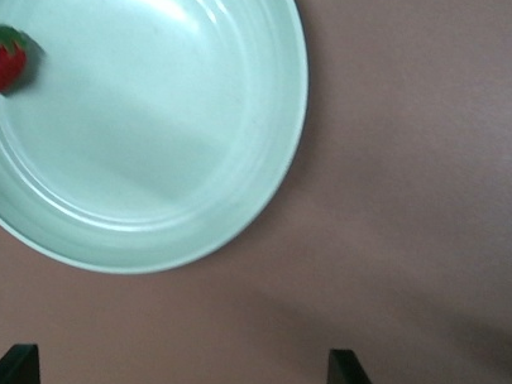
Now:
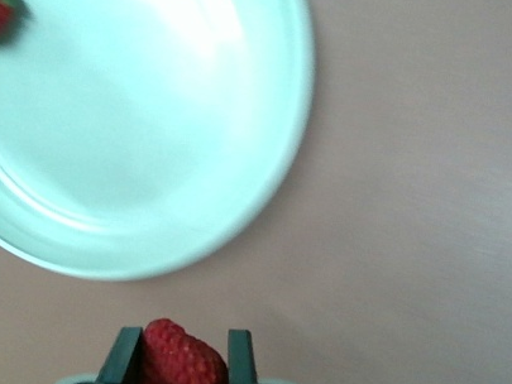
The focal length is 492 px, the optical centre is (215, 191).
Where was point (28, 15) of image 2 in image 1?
[38, 52]
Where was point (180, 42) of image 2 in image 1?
[182, 41]
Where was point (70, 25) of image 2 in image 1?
[78, 51]
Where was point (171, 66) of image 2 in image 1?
[179, 66]
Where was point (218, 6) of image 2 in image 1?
[209, 0]
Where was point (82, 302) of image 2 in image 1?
[149, 300]
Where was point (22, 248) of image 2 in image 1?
[84, 263]
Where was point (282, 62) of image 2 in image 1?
[281, 37]
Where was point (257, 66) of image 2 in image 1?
[258, 46]
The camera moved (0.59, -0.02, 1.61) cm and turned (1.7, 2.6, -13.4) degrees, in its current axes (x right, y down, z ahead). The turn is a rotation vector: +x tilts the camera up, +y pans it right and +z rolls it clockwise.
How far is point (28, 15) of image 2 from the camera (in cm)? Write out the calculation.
Same point in image 1: (38, 52)
Lens distortion: small
Without the rotation = (38, 52) rotated by (-1.7, -2.6, 13.4) degrees = (50, 25)
Disparity in x = 50 - 28 = 22 px
Pixels from centre = 50 - 215 = -165 px
Depth = (focal length * move right - pixels from centre * move ahead) / disparity = (492 * 0.59 - (-165) * 1.61) / 22 = (290.28 - (-265.65)) / 22 = 555.93 / 22 = 25.3 cm
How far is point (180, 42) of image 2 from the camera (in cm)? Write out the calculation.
Same point in image 1: (182, 41)
Lens distortion: small
Without the rotation = (182, 41) rotated by (-1.7, -2.6, 13.4) degrees = (194, 50)
Disparity in x = 194 - 180 = 14 px
Pixels from centre = 194 - 215 = -21 px
Depth = (focal length * move right - pixels from centre * move ahead) / disparity = (492 * 0.59 - (-21) * 1.61) / 14 = (290.28 - (-33.81)) / 14 = 324.09 / 14 = 23.1 cm
